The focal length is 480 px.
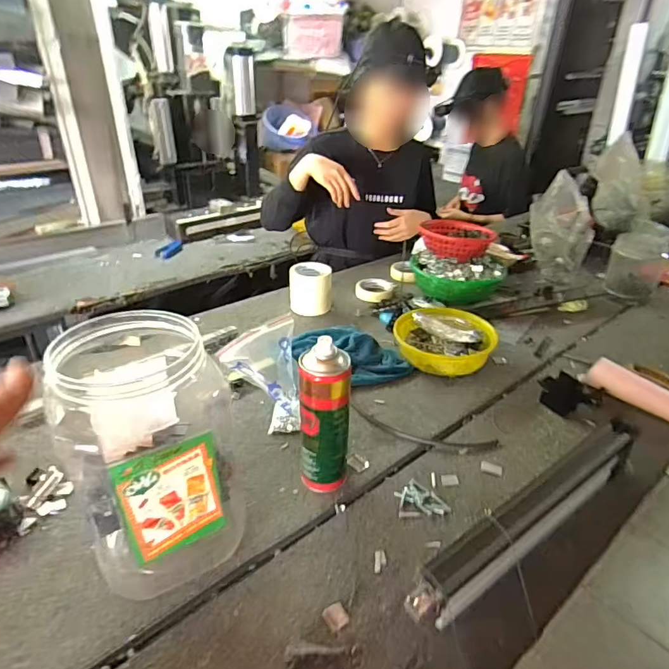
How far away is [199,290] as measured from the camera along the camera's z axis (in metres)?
2.037

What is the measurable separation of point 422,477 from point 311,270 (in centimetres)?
61.9

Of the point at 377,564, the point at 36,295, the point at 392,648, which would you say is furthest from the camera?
the point at 36,295

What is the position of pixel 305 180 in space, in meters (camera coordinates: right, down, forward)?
(-0.078, -0.423, 1.325)

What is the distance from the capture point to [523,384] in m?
0.894

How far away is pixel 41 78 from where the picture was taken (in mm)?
1578

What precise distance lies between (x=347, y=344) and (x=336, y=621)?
1.746ft

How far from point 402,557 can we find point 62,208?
1.831 metres

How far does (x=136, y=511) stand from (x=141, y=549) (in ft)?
0.183

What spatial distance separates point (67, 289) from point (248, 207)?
88.9 cm

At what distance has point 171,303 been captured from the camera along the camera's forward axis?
1992 mm

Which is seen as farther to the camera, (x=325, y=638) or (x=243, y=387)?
(x=243, y=387)

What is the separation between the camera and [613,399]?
858 millimetres

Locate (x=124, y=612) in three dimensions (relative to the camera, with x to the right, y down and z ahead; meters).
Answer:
(-0.227, 0.301, 0.514)

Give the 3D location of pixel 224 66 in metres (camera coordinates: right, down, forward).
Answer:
(-0.496, -1.216, 2.210)

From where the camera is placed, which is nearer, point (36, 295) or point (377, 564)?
point (377, 564)

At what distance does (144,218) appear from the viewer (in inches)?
77.36

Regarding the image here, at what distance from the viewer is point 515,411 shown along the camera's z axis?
2.755 ft

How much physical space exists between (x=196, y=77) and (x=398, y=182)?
0.977 meters

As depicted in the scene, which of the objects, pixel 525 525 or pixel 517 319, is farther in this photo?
pixel 517 319

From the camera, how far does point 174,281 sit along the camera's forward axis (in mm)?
1663

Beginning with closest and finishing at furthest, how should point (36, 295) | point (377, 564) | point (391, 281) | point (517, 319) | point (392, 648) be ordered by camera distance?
point (392, 648) → point (377, 564) → point (517, 319) → point (391, 281) → point (36, 295)

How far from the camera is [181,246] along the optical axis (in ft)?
6.327
